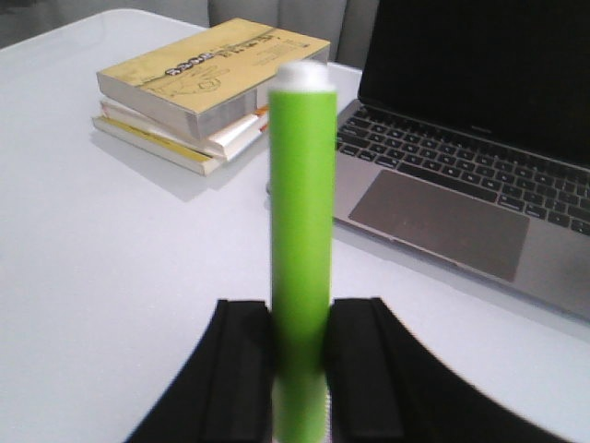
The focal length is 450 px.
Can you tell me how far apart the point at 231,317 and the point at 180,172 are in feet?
1.174

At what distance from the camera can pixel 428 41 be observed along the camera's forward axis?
0.486 metres

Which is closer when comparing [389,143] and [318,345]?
[318,345]

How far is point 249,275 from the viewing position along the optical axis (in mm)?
350

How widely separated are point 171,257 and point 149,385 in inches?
4.18

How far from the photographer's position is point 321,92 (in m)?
0.086

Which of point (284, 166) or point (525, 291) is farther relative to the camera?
point (525, 291)

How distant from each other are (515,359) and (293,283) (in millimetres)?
266

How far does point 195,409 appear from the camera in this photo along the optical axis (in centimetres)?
7.6

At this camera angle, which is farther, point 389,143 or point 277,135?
point 389,143

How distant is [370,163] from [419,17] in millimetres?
169

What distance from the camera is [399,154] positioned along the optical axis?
464 millimetres

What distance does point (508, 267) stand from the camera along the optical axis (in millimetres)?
356

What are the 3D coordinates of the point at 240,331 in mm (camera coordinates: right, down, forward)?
(-11, 26, 98)

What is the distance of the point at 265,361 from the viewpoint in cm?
9.2

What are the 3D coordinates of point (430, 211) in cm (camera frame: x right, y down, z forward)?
(12.2, 0.1, 40.0)

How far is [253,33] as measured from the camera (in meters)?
0.546

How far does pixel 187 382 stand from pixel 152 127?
40.9 cm

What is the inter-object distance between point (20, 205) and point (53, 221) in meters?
0.041

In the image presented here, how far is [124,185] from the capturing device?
42.5cm

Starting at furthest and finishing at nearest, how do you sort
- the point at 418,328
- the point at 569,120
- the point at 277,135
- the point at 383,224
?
the point at 569,120 > the point at 383,224 > the point at 418,328 > the point at 277,135

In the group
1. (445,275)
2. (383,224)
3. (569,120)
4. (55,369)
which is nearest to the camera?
(55,369)

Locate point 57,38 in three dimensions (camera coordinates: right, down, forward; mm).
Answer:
(-341, -251, 666)
